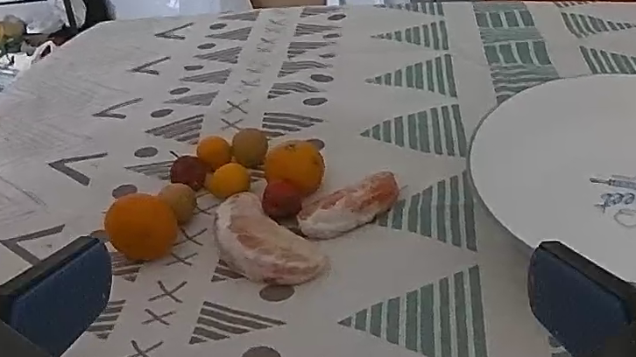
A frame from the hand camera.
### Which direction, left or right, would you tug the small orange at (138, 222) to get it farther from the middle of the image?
left

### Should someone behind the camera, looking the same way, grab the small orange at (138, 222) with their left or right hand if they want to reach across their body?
right

